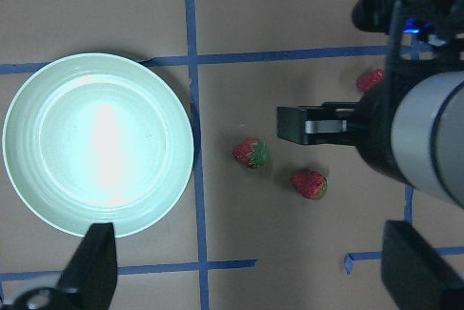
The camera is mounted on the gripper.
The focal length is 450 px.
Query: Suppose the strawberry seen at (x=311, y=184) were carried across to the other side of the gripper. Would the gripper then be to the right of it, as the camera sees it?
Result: Yes
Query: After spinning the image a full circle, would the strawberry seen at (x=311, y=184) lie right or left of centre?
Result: Right
